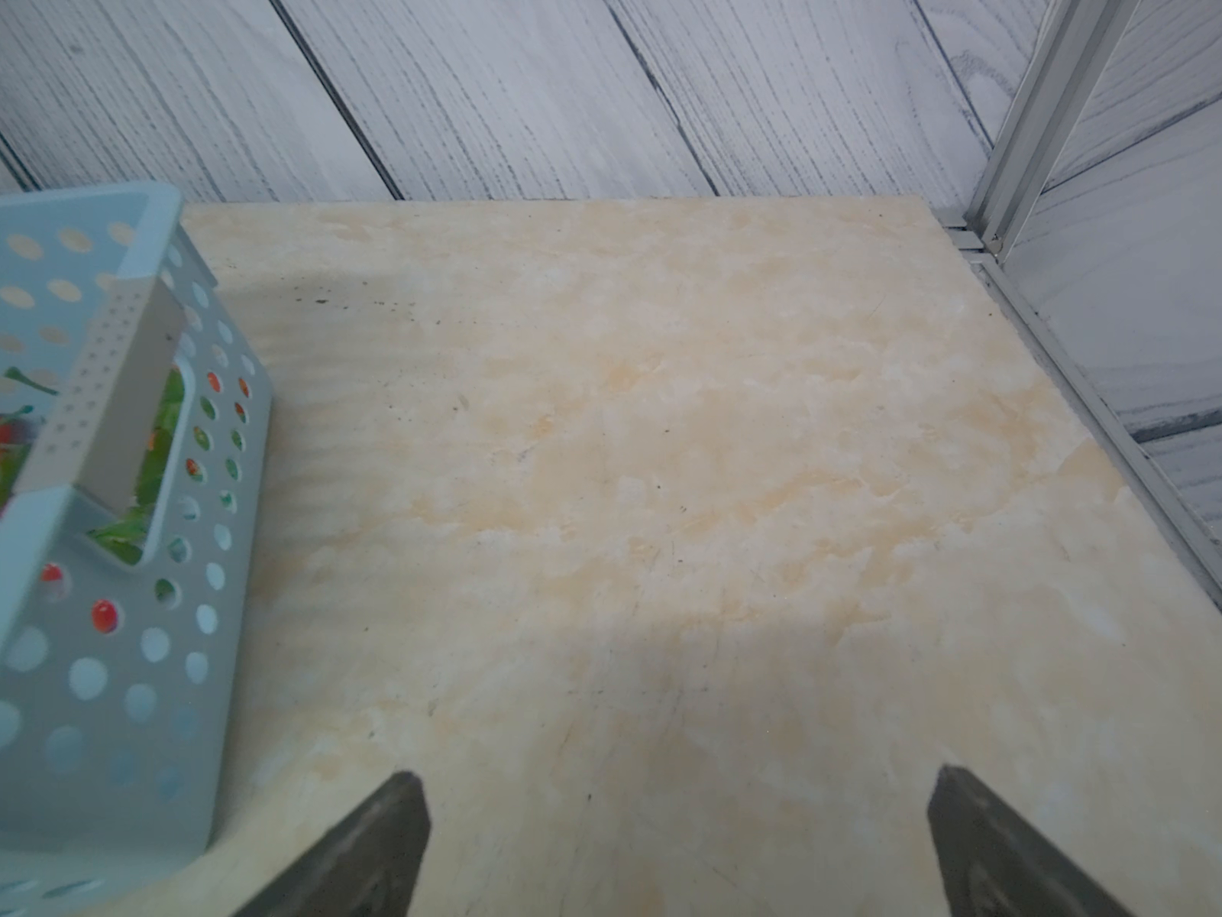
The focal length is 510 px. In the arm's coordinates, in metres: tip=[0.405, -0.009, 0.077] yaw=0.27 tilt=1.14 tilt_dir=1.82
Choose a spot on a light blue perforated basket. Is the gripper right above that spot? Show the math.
Light blue perforated basket: at (93, 714)
Spot straight below the gripper: (678, 817)
Gap right in the picture ≈ -0.124 m
Gap up in the picture ≈ 0.009 m
Picture right, in the arm's axes = (cos(yaw), sin(yaw)) = (cos(0.27), sin(0.27)) = (0.964, 0.267)
Picture up, in the arm's axes = (-sin(yaw), cos(yaw)) = (-0.267, 0.964)
Move = gap right × picture right + gap up × picture up = -0.124 × (0.964, 0.267) + 0.009 × (-0.267, 0.964) = (-0.122, -0.024) m
Goal = tip + move = (0.405, -0.009) + (-0.122, -0.024) = (0.283, -0.033) m
Distance to move = √((-0.122)² + (-0.024)²) = 0.124 m
Lined up (within 0.02 m)? 0.124 ≥ 0.02, so no
